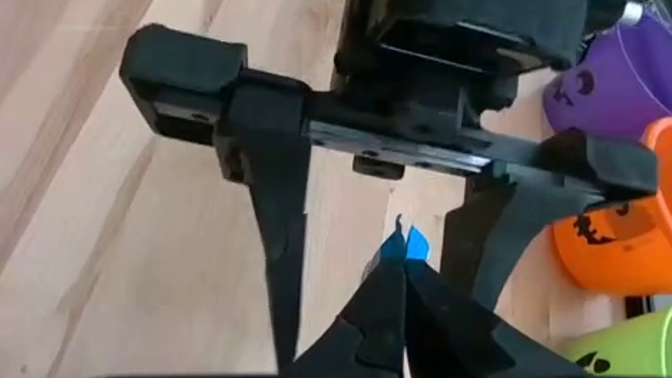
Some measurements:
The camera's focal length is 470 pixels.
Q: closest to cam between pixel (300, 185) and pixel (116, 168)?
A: Pixel (300, 185), by the look of it.
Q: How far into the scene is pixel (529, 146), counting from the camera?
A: Its depth is about 0.170 m.
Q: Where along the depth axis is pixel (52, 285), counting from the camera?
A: Roughly 0.277 m from the viewpoint.
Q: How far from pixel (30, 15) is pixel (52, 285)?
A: It's about 0.192 m.
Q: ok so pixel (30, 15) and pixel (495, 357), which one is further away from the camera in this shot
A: Pixel (30, 15) is farther.
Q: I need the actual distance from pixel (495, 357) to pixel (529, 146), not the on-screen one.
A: 0.126 m or so.
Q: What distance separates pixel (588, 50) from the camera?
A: I'd estimate 0.501 m.
